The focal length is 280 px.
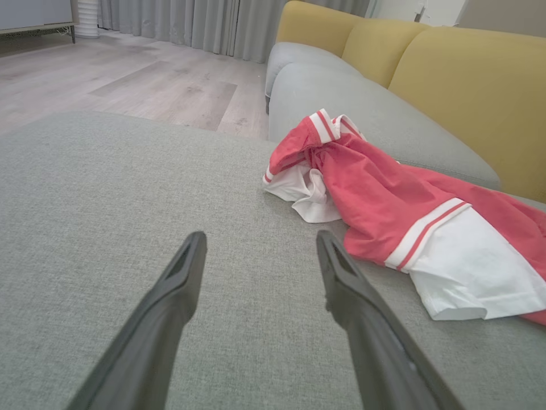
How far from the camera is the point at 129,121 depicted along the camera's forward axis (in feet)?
1.356

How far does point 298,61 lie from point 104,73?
1.271 metres

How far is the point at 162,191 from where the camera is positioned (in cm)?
26.8

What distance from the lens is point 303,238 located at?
0.255 metres

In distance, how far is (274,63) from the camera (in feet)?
6.106

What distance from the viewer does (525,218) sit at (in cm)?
30.5

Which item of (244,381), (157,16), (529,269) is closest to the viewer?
(244,381)

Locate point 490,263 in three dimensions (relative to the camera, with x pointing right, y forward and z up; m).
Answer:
(0.192, 0.246, -0.052)

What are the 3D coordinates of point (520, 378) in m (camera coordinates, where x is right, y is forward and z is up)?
(0.179, 0.193, -0.125)

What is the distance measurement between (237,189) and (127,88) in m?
1.720

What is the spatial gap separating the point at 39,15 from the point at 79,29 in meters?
0.688

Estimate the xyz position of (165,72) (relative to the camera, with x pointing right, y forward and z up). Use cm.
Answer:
(-82.1, 211.3, 101.4)

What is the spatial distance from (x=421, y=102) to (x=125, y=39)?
3118 mm

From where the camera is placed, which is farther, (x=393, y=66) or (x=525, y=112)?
(x=393, y=66)

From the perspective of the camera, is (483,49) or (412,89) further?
(412,89)

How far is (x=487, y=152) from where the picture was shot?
0.835m

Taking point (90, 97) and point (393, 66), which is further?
point (393, 66)

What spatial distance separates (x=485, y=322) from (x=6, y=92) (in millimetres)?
1889

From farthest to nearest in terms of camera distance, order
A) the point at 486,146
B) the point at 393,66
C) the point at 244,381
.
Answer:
the point at 393,66
the point at 486,146
the point at 244,381

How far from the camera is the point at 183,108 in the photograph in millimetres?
1561

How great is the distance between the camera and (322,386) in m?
0.163

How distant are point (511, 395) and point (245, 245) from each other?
0.216m

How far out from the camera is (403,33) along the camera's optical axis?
5.116 ft
